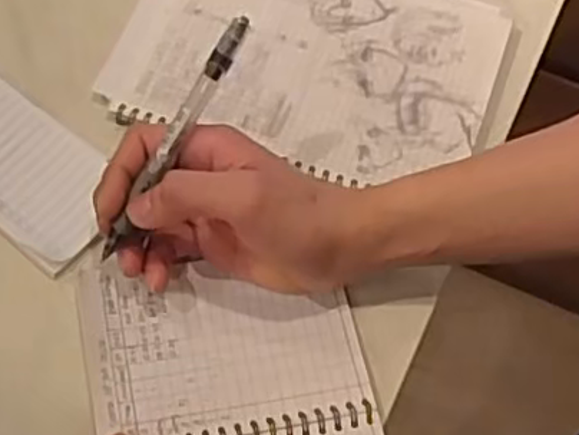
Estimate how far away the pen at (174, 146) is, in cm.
41.7
